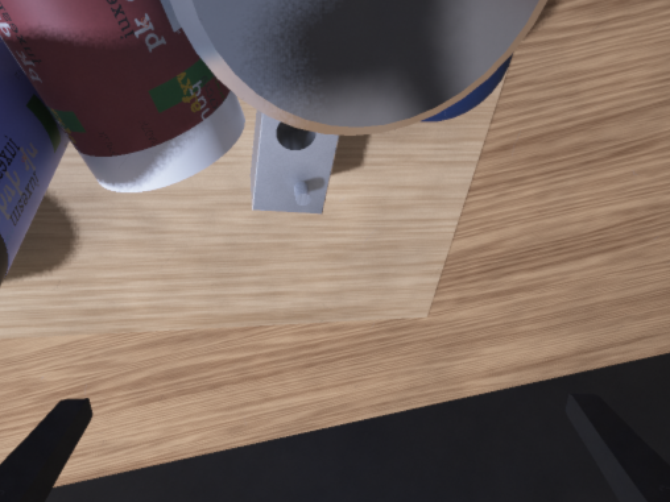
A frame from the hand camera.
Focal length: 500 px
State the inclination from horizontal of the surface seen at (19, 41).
about 37°
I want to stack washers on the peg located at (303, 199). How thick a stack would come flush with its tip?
about 0.9 centimetres
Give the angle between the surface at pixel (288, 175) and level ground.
about 0°
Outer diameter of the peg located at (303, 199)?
about 0.6 centimetres
